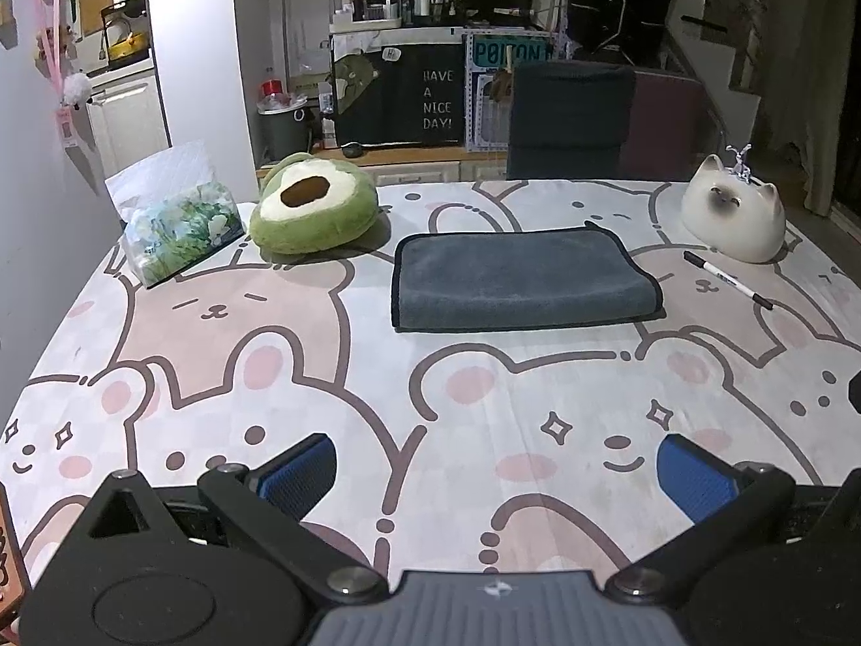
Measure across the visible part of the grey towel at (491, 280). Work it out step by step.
Real span ≈ 29.4 cm
Endpoints: (392, 287), (643, 271)
Span in pixels = √((643 − 392)² + (287 − 271)²) = 252 px
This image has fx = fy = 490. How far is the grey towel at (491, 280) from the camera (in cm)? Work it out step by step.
Depth = focal length × real span ÷ span in pixels = 490 × 29.4 ÷ 252 = 57.2 cm
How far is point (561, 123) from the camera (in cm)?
132.6
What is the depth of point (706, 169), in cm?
66.8
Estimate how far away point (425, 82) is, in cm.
201.1
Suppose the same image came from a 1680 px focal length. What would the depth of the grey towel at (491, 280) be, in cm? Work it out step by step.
Depth = focal length × real span ÷ span in pixels = 1680 × 29.4 ÷ 252 = 196.0 cm
